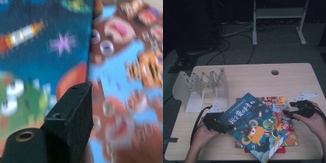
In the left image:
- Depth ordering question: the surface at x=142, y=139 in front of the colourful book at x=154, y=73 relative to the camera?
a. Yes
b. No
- a
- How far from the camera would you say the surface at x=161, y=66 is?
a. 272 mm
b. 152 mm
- b
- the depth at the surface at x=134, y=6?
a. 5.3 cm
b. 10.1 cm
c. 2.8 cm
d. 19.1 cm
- d
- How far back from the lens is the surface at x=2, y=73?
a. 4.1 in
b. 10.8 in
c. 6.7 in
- c
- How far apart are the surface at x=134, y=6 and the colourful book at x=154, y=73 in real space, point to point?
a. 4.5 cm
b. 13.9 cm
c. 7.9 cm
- c
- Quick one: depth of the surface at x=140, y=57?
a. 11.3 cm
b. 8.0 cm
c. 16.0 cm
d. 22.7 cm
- c
